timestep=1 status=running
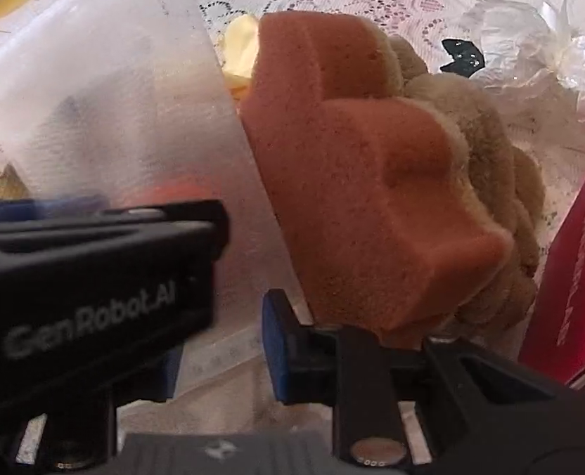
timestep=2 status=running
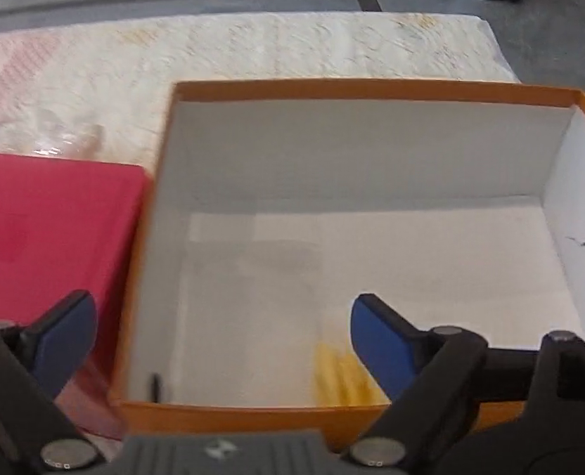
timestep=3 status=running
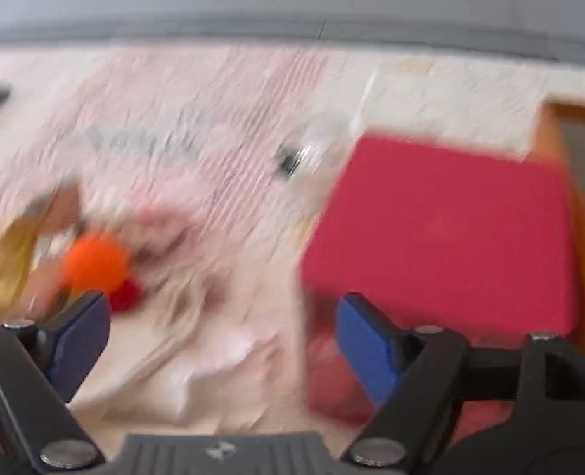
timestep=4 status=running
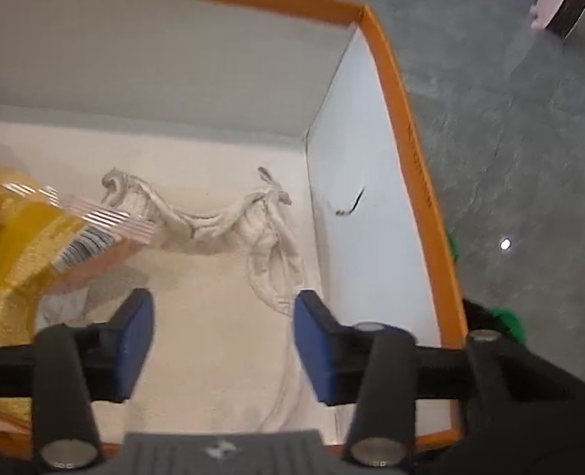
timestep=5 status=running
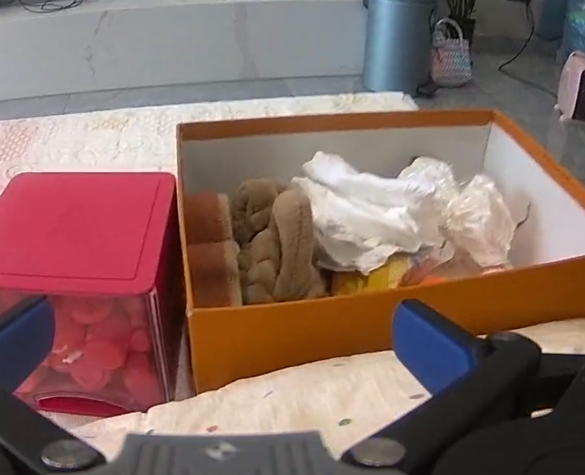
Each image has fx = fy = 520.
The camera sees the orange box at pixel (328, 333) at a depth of 10 inches.
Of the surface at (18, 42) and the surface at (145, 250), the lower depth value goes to the surface at (145, 250).
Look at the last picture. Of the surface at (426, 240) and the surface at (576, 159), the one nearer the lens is the surface at (426, 240).
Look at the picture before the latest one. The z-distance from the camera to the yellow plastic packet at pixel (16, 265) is 8 inches.
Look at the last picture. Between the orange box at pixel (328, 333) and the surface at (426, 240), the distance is 6 inches.
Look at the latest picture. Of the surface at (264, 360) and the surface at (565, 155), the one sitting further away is the surface at (565, 155).
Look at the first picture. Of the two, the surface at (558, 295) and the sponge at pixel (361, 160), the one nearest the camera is the sponge at pixel (361, 160).
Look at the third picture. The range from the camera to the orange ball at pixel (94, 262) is 12 inches.
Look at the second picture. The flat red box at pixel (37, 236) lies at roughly 9 inches from the camera.
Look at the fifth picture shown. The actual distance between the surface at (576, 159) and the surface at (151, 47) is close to 57 inches.
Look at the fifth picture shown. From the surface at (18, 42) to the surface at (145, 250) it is 65 inches.
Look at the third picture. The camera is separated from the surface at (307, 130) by 16 inches.
